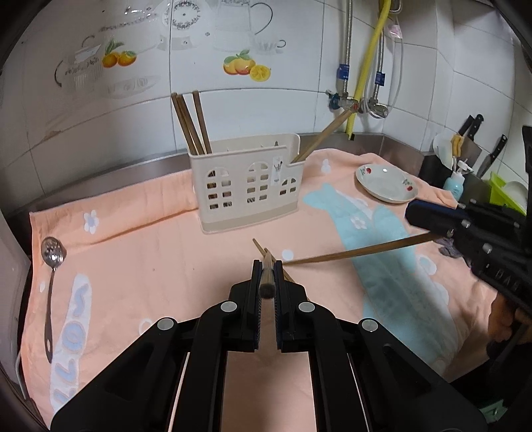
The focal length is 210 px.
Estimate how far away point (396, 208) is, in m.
0.43
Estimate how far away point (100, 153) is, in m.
0.28
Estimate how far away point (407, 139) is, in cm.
52.8
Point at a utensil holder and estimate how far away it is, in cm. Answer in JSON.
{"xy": [248, 182], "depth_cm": 31.3}
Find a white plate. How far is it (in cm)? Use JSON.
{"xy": [385, 182], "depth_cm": 51.5}
